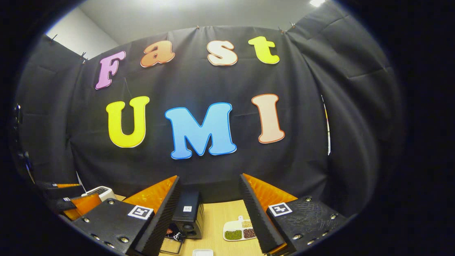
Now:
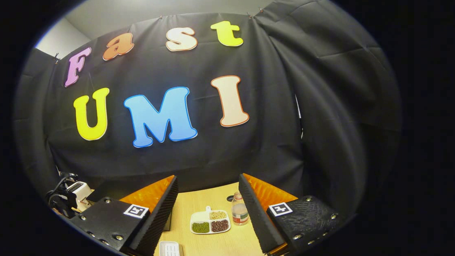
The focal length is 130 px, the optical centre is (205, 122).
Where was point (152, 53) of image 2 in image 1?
[194, 65]
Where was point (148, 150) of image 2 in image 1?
[186, 161]
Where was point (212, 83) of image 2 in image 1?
[253, 100]
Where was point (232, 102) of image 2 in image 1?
[270, 120]
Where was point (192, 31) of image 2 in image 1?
[231, 45]
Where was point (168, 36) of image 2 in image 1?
[209, 49]
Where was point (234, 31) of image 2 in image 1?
[270, 48]
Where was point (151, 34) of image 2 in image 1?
[190, 45]
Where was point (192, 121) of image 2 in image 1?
[233, 137]
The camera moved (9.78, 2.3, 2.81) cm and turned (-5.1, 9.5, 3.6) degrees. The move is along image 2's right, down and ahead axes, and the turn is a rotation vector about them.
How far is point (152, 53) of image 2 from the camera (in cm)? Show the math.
In image 1: (194, 65)
Lens distortion: too large to triangulate
Depth ≈ 56.6 cm
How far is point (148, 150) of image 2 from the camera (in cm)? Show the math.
In image 1: (186, 161)
Lens distortion: too large to triangulate
Depth ≈ 58.8 cm
